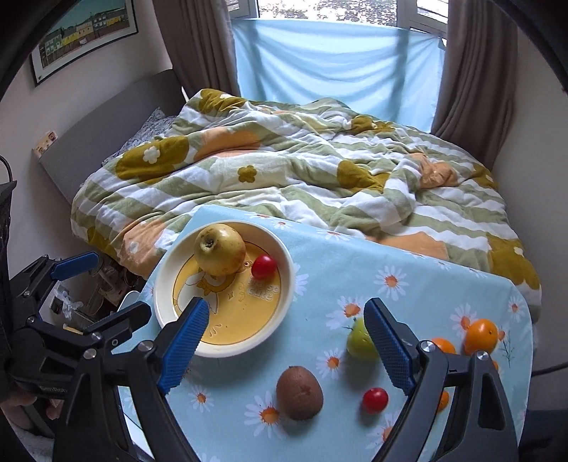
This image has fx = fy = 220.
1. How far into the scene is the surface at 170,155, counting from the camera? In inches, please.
28.9 in
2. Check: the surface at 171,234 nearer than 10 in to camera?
nope
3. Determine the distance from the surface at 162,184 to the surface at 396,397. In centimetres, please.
88.1 cm
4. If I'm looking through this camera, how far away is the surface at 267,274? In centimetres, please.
28.6 cm
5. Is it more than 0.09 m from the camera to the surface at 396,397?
yep
